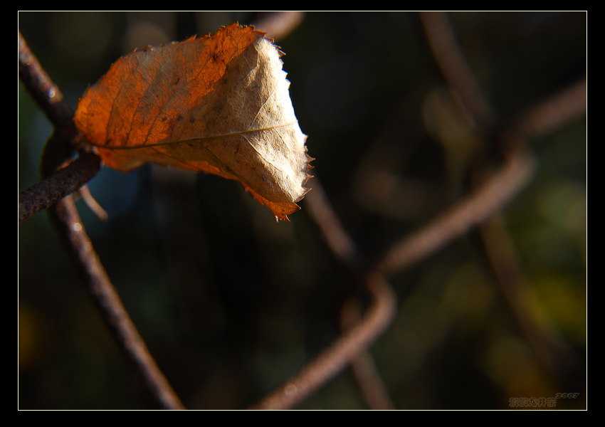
1. How far are point 282,127 and the orange leaf @ 204,113 from each other? Measure in cm.
1.3
2. Say the depth of the orange leaf @ 204,113. Measure in cm.
9.3
3. Say the depth of point 257,122. Measure in cm.
9.2
4. Is point 192,62 more distant from the camera than 20 centimeters?
No.
5. What depth does the camera see point 208,121 at? Measure in cm.
9.3
6. What's the camera depth reading for point 282,127? Measure in cm.
9.2
7. How much is the distance from point 192,62 to point 208,121? Measure in cm.
1.0
